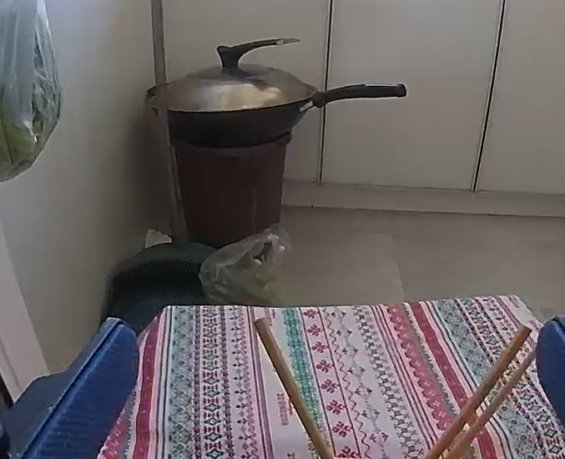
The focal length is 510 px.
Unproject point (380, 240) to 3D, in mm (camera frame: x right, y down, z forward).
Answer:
(241, 29, 1253)

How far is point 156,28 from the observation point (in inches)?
30.91

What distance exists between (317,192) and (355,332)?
2.601 feet

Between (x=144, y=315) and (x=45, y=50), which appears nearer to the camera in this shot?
(x=45, y=50)

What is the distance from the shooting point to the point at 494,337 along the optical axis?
1.815 feet

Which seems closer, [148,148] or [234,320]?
[234,320]

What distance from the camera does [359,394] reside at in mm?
490

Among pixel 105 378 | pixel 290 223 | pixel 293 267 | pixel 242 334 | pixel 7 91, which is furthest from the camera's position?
pixel 290 223

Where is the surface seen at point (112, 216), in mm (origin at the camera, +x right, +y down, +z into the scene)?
(-336, -21, 978)

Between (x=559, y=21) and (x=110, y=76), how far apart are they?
1023mm

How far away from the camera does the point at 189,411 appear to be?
47.6 centimetres

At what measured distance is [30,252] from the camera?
66.8cm

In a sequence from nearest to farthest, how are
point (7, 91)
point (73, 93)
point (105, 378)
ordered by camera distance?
1. point (105, 378)
2. point (7, 91)
3. point (73, 93)

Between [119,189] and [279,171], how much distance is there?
337mm

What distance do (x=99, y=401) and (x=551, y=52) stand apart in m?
1.28

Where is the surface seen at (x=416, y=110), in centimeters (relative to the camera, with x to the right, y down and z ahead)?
(32.1, -28.6, 119.2)

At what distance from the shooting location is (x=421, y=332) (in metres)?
0.57

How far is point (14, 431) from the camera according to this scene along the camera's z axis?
7.9 cm

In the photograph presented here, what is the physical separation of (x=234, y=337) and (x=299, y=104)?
1.696 feet

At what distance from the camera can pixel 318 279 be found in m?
1.12

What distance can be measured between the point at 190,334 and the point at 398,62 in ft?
2.76

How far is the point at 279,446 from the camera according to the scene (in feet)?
1.44

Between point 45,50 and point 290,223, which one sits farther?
point 290,223
